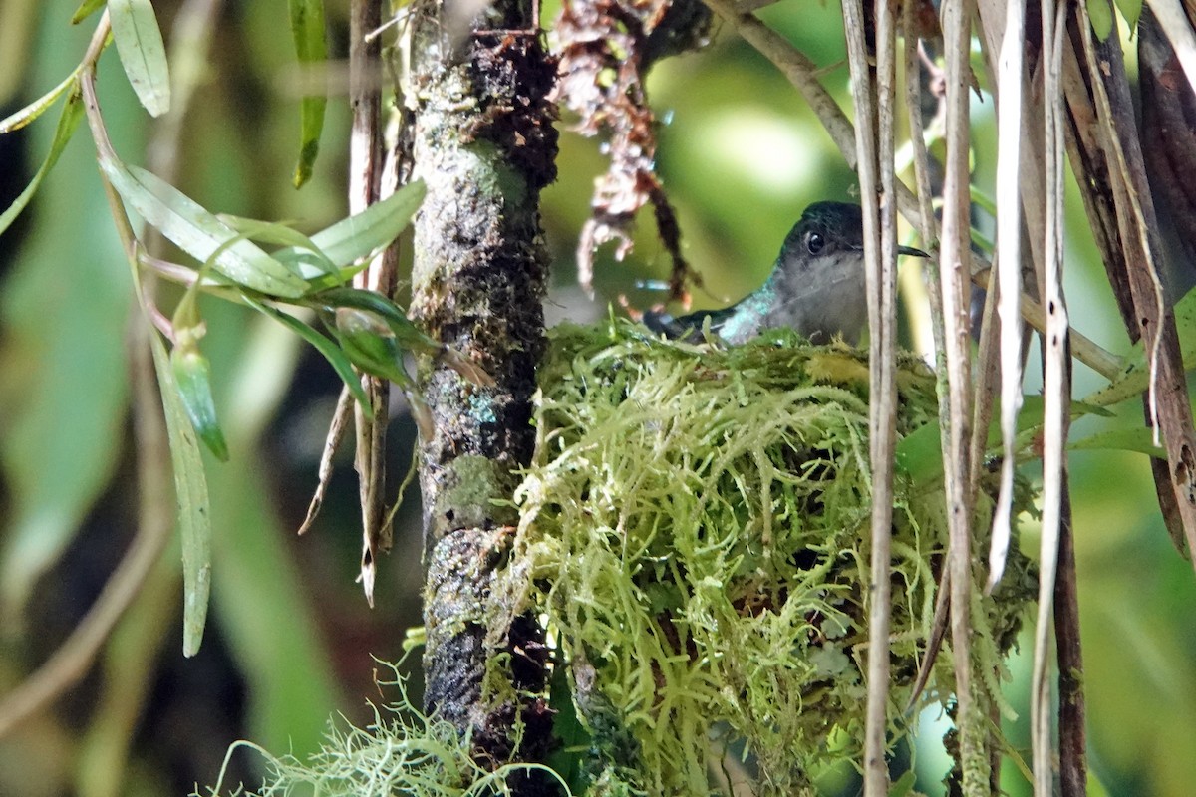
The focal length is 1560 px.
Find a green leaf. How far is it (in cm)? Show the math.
Pixel: (186, 501)
Endpoints: (146, 322), (198, 649)
Size in pixels = √((198 − 146)² + (649 − 322)²) = 331 px
Actual size ≈ 6.6 cm
Distance from the camera = focal length × actual size / size in pixels = 1560 × 6.6 / 331 = 31.1 cm
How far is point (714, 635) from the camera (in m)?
0.333
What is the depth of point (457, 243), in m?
0.347
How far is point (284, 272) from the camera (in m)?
0.302
